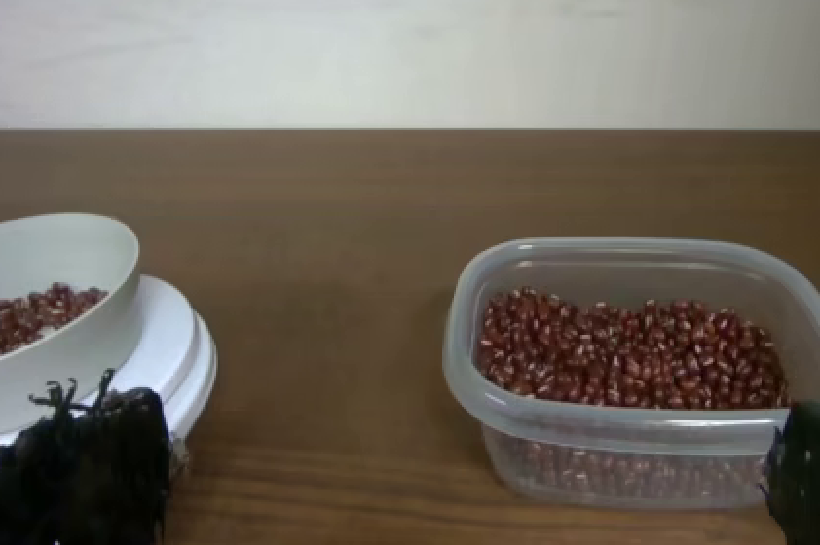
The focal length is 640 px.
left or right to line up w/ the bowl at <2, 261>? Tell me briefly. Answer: The answer is left.
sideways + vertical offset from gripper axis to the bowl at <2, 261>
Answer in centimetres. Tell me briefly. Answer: Move 24.8 centimeters left and 9.4 centimeters down.
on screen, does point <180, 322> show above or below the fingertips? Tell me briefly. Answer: In the photo, point <180, 322> is above the fingertips.
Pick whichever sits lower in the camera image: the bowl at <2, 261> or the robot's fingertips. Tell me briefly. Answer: In the camera image, the robot's fingertips appear lower than the bowl at <2, 261>.
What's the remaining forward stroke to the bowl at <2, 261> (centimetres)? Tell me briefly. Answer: 20.7 centimeters along the approach axis.
